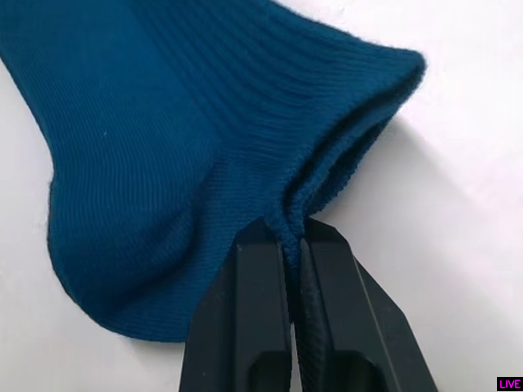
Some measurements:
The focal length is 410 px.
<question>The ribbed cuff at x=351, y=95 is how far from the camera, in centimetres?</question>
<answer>About 9.4 centimetres.</answer>
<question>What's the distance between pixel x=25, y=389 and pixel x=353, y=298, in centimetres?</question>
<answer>Somewhere around 8.5 centimetres.</answer>
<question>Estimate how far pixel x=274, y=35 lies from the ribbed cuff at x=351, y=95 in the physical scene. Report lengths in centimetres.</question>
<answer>They're about 3.7 centimetres apart.</answer>
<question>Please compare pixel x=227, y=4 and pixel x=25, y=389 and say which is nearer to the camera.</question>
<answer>Pixel x=25, y=389 is in front.</answer>
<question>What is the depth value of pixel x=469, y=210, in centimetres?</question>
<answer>11.0 centimetres or so.</answer>
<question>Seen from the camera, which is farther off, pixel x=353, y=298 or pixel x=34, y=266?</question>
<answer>pixel x=34, y=266</answer>
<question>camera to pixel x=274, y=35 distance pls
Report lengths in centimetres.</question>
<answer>Estimated at 11.7 centimetres.</answer>
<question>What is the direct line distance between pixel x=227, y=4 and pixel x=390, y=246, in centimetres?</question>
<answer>The distance is about 9.1 centimetres.</answer>
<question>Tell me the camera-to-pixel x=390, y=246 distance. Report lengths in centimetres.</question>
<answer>It's roughly 10.6 centimetres from the lens.</answer>
